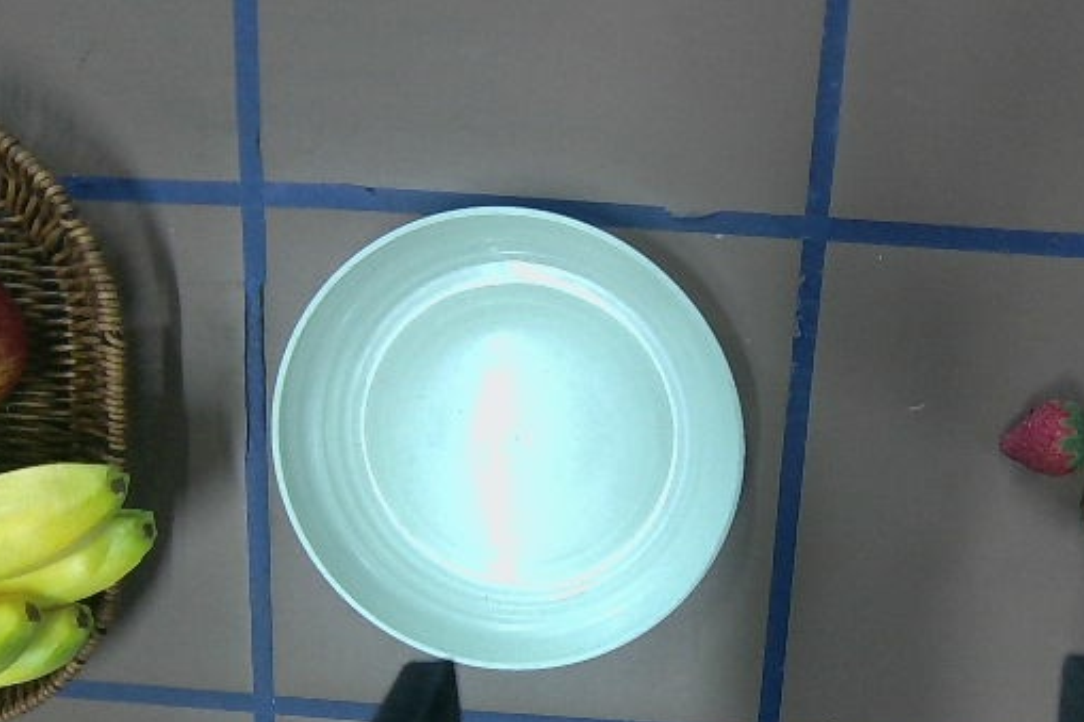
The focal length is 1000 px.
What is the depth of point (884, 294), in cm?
42.5
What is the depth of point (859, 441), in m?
0.439
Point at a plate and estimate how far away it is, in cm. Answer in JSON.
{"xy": [510, 429], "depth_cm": 43.5}
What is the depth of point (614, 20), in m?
0.405
